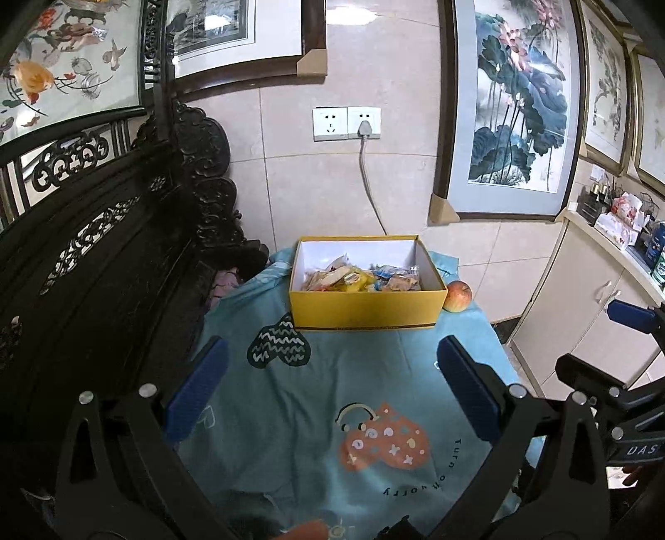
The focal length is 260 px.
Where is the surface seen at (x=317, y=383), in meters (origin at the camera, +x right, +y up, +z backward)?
(-0.027, -0.226, -0.452)

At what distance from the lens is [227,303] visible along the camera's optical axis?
0.599 meters

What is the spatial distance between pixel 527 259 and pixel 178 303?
1.290 meters

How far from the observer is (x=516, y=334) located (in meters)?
1.201

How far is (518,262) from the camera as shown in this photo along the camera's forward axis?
0.910 meters

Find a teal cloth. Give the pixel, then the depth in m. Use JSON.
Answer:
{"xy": [291, 399], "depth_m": 0.418}

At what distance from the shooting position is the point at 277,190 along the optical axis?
65.8cm

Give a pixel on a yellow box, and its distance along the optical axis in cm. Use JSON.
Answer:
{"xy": [360, 310], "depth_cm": 51.3}

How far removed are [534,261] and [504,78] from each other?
2.712 ft

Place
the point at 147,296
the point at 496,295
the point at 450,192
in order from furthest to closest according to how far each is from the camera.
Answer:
the point at 496,295, the point at 450,192, the point at 147,296

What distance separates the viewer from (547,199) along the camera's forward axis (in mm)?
705

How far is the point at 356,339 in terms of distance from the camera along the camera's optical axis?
1.767 ft

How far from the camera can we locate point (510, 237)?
82.7cm

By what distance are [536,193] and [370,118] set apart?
675 millimetres

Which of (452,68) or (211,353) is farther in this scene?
(452,68)

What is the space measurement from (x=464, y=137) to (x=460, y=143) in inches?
0.95

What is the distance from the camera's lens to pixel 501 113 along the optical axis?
0.527 metres

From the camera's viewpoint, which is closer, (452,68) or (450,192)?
(452,68)

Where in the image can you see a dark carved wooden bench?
(103, 249)

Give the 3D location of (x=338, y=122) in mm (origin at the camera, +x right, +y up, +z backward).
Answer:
(17, 351, -564)

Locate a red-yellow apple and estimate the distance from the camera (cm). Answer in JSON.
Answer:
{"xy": [457, 295], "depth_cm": 55.4}
